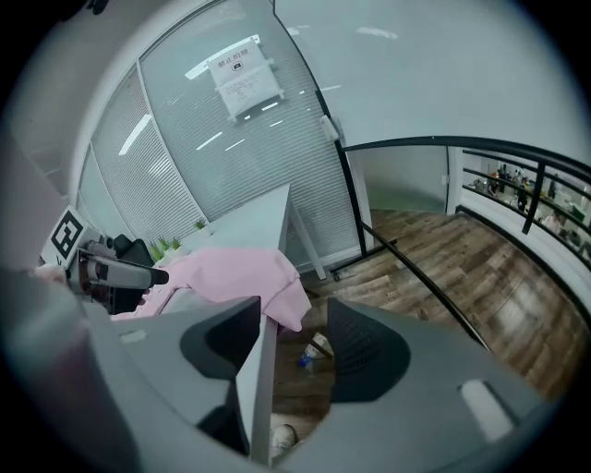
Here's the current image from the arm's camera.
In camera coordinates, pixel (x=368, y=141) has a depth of 16 inches.
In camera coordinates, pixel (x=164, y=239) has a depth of 41 inches.
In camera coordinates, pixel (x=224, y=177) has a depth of 32 inches.
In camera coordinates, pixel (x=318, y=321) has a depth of 31 inches.
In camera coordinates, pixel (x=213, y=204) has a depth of 36 inches.
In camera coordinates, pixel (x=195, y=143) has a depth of 28 inches.
